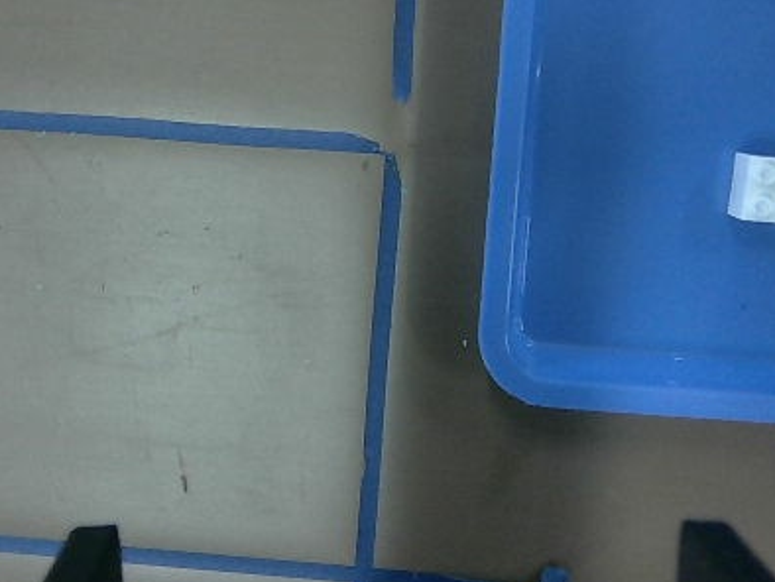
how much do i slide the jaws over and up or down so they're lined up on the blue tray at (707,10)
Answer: right: 0.171 m, then up: 0.121 m
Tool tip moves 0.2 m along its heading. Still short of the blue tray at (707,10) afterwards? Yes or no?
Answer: yes
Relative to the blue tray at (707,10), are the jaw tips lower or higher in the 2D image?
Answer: lower
